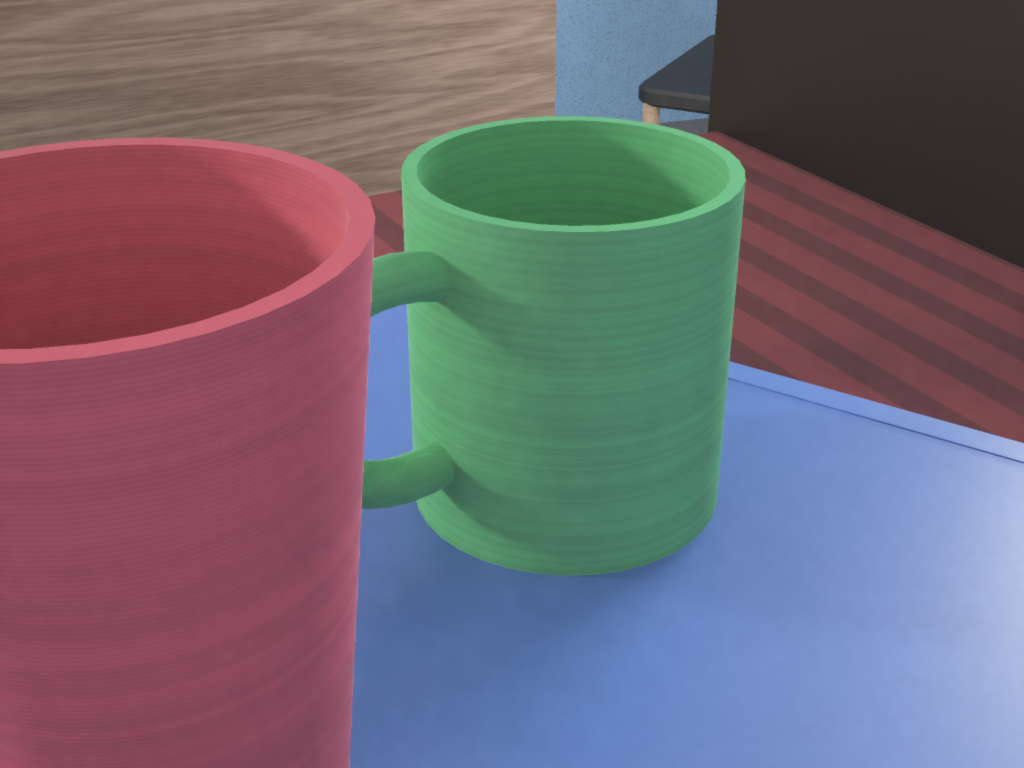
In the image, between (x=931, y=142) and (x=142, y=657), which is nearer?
(x=142, y=657)

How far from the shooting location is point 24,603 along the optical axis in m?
0.14

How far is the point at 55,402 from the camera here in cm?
12.7

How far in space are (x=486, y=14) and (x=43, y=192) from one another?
1097mm

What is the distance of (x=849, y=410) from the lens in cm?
33.4

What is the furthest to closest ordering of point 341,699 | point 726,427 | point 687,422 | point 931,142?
point 931,142
point 726,427
point 687,422
point 341,699

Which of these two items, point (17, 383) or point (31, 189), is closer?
point (17, 383)

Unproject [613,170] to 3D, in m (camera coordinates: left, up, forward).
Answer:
(-0.023, 0.048, 0.300)

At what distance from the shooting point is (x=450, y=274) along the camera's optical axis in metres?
0.25

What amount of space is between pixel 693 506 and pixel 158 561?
159 mm

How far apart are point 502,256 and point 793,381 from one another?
0.13 metres

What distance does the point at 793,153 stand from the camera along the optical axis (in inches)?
38.52

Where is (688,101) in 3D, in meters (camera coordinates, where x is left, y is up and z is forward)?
(-0.285, 0.457, 2.137)

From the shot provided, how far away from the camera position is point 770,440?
12.70 inches

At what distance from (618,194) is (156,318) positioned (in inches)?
5.47

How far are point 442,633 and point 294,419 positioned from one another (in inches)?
4.85

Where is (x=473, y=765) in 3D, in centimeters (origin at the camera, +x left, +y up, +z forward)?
(0.7, -6.6, 22.7)

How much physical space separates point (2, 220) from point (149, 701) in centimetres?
7.0

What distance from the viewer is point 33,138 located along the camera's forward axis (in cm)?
107.6

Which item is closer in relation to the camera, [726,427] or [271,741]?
[271,741]

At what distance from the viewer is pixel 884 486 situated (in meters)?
0.30

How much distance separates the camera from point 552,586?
0.891 feet

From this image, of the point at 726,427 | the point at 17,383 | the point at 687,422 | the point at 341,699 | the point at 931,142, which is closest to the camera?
the point at 17,383
